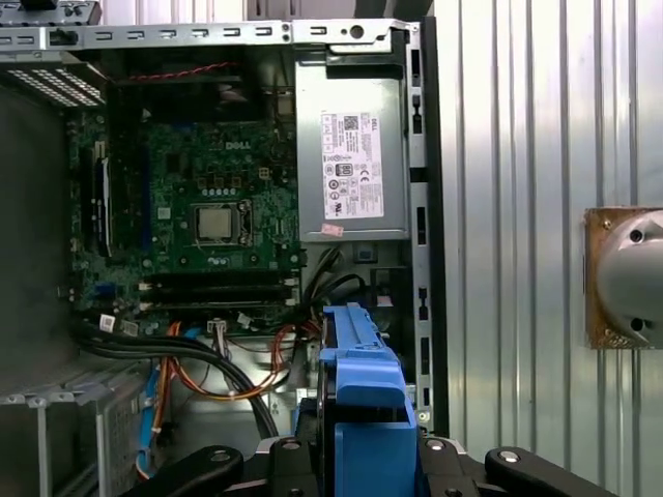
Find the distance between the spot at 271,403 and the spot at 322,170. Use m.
They're about 0.233 meters apart.
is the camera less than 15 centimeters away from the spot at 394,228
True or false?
False
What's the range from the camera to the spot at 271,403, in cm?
39.5 centimeters, roughly.
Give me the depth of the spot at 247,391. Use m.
0.355 meters or so.
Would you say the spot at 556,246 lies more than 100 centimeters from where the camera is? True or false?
False
